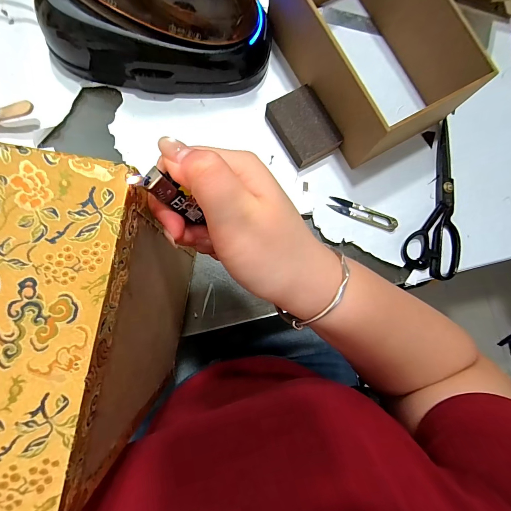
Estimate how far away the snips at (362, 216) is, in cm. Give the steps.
Edge pixels: (329, 199), (398, 224)
Actual size ≈ 10.5 cm
Size in the image = √((398 − 329)² + (224 − 199)²) = 73 px
Focal length ≈ 300 px
Distance = focal length × actual size ÷ size in the image = 300 × 10.5 ÷ 73 = 43.2 cm
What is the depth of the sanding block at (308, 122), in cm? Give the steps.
Edge pixels: (283, 95), (323, 158)
Actual size ≈ 10.7 cm
Size in the image = √((323 − 283)² + (158 − 95)²) = 75 px
Distance = focal length × actual size ÷ size in the image = 300 × 10.7 ÷ 75 = 42.8 cm
